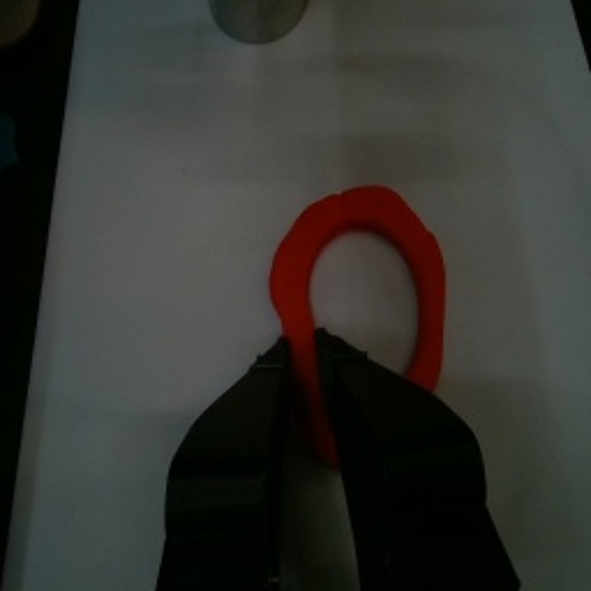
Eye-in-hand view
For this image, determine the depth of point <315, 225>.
14.9 centimetres
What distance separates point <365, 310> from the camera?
14.9 centimetres
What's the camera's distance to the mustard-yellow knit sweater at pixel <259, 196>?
No mustard-yellow knit sweater in view, so I can't say.
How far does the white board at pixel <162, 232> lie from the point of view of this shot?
15.8 centimetres
